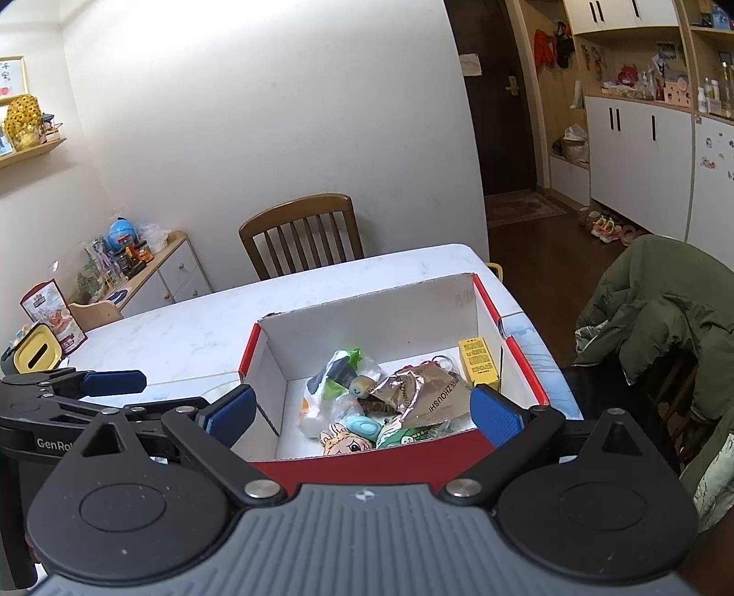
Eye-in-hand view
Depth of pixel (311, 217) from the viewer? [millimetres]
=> 1296
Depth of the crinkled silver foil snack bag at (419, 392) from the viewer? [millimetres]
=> 300
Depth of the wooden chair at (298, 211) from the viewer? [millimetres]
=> 1237
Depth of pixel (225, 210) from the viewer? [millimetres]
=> 1318
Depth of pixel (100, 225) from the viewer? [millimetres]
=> 1150
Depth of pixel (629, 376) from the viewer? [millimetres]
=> 579
